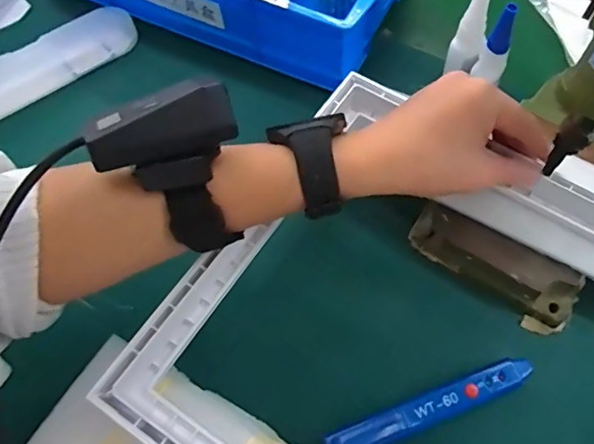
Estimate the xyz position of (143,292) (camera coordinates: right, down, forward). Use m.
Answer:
(-0.106, 0.047, 0.379)

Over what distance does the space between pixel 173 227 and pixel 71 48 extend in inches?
10.93

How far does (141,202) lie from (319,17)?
7.91 inches

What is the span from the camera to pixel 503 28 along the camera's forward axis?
35.1 centimetres

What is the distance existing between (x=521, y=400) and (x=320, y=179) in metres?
0.215

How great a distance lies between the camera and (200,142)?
259mm

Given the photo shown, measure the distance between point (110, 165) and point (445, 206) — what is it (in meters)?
0.231

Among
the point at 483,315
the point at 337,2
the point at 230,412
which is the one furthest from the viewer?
the point at 337,2

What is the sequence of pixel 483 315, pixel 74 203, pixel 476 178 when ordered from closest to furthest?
1. pixel 74 203
2. pixel 476 178
3. pixel 483 315

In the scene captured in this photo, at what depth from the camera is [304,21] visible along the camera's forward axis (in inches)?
15.06

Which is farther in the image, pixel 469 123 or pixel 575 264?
pixel 575 264

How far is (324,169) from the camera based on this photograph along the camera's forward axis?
28.3 centimetres

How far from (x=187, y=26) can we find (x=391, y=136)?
27.9 centimetres

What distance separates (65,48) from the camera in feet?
1.515

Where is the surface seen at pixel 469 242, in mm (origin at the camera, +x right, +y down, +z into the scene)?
(128, 15, 364)

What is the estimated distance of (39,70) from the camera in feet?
1.487

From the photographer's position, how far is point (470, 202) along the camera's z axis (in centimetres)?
35.5

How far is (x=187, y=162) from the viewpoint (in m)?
0.263

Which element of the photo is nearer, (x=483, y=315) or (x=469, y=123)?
(x=469, y=123)

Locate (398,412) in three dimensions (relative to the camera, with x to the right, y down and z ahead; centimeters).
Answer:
(6.5, 11.9, 32.7)

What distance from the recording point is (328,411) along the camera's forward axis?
1.256 feet

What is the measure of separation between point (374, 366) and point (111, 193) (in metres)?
0.229

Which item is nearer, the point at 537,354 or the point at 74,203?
the point at 74,203
